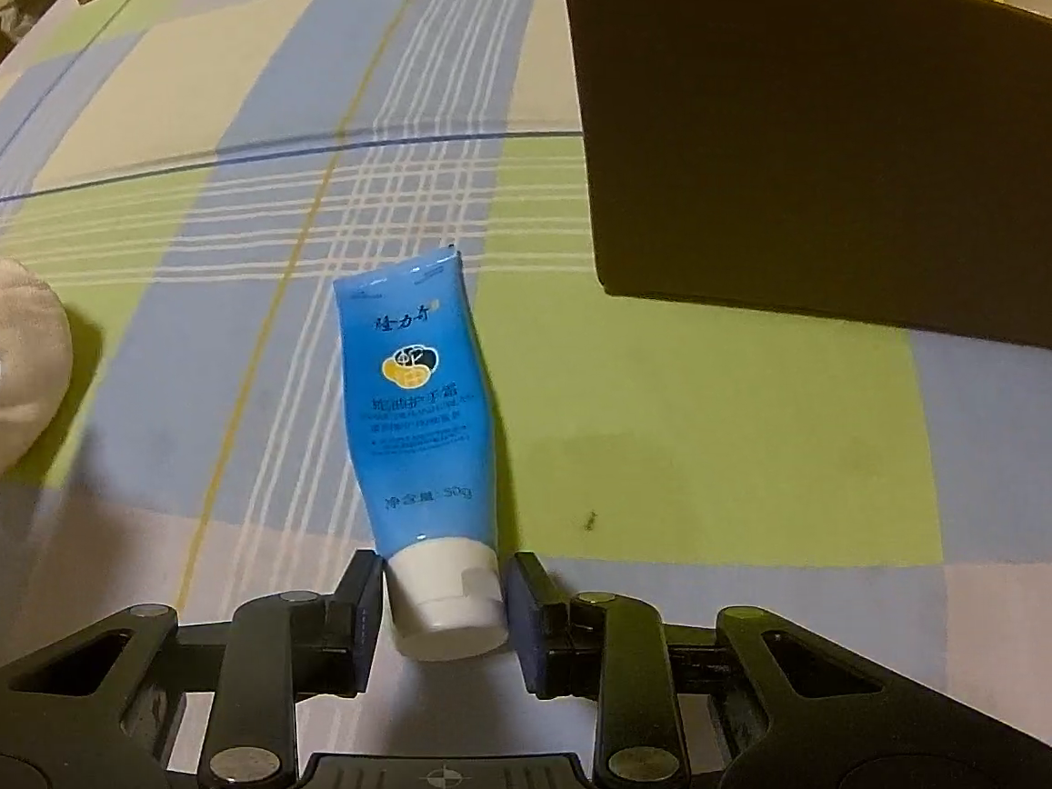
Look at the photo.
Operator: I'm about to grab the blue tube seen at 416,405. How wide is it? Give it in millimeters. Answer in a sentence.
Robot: The blue tube seen at 416,405 is roughly 34 millimeters across.
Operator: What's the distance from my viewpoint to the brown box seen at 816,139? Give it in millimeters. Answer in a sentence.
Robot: The z-distance from the camera to the brown box seen at 816,139 is 138 millimeters.
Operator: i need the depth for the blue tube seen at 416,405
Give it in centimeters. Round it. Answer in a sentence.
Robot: The camera is separated from the blue tube seen at 416,405 by 17 centimeters.
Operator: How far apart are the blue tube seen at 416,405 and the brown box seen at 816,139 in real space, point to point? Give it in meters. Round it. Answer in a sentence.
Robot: The distance of the blue tube seen at 416,405 from the brown box seen at 816,139 is about 0.12 meters.
